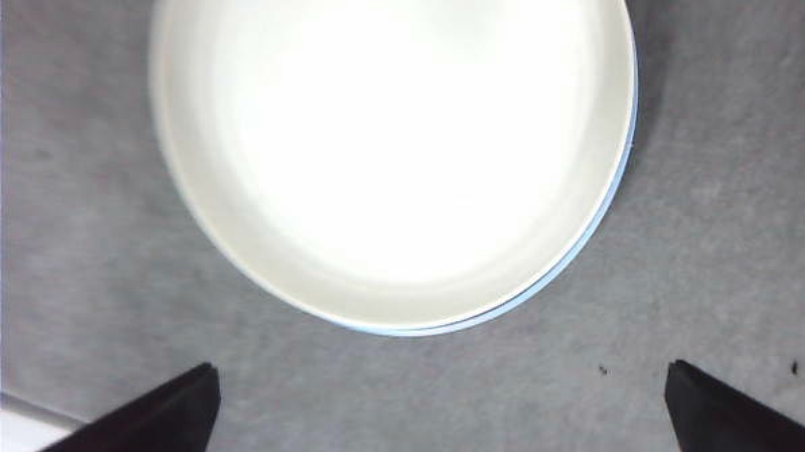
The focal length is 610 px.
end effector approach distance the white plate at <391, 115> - 17.5 centimeters.
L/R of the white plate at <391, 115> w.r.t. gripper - Left.
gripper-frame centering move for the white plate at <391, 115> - Left by 2.4 centimeters, then up by 2.3 centimeters.
